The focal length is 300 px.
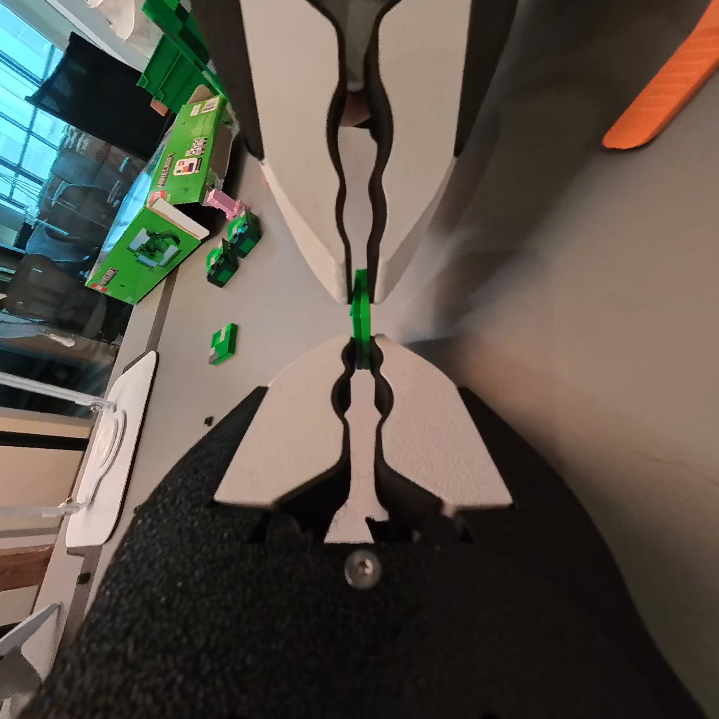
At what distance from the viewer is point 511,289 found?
5.25 inches

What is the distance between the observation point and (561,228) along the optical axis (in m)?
0.128

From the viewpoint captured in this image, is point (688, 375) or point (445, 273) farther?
point (445, 273)

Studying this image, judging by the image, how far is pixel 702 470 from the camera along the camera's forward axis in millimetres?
83

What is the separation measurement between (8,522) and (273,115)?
397.8 centimetres

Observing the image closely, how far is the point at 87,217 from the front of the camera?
113.15 inches

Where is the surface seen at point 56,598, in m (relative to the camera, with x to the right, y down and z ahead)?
(-0.350, 0.277, 0.349)

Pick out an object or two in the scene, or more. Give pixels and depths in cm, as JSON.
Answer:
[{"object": "green set box", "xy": [155, 218], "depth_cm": 39.2}, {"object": "desk", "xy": [296, 311], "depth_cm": 23.4}]

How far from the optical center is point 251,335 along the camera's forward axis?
0.865 ft

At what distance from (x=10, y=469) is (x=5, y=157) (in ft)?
14.004

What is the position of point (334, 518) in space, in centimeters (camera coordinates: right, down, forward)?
(-1.3, 8.0, 15.2)

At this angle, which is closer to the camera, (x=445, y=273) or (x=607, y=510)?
(x=607, y=510)

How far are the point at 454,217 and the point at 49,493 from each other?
13.165 feet

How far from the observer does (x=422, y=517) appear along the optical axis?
69 millimetres

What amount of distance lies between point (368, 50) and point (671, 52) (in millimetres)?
132

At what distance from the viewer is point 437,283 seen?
159mm

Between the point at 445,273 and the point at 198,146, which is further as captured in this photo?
the point at 198,146

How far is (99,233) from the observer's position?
289.0 cm
